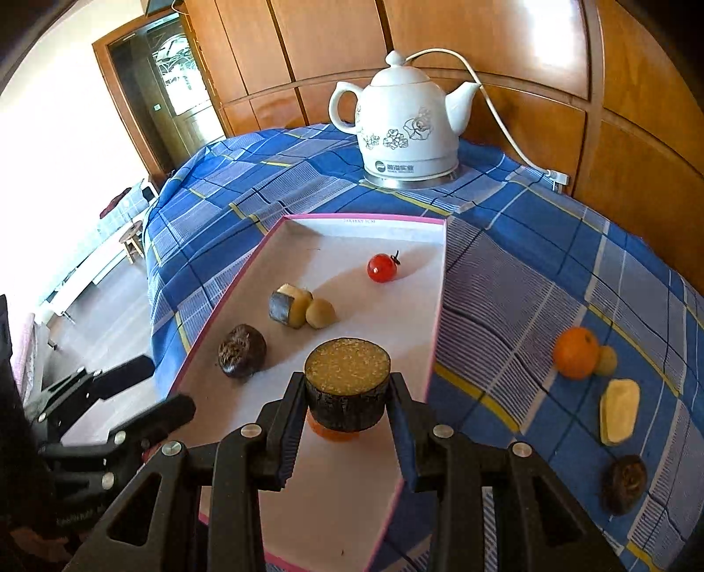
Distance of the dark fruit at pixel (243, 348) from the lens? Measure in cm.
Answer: 19.8 cm
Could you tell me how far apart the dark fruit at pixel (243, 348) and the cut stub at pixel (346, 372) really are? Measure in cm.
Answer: 12.3 cm
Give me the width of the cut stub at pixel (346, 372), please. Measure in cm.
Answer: 3.2 cm
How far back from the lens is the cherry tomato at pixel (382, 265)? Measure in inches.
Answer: 9.0 in
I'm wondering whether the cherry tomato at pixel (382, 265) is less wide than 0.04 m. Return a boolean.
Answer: True
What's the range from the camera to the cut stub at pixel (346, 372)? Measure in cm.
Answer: 10.5 cm
